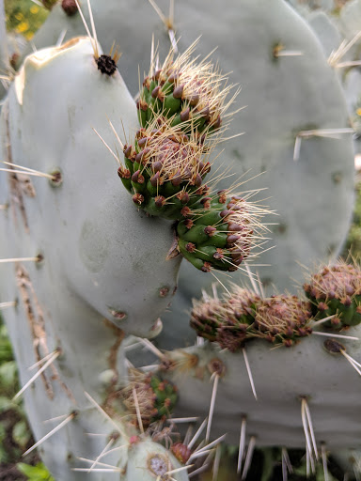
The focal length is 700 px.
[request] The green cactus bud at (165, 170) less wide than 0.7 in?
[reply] No.
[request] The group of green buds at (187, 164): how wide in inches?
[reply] 1.7 in.
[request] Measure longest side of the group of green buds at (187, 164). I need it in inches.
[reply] 4.0 in.
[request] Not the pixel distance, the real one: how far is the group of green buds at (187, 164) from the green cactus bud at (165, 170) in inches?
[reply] 0.4 in.
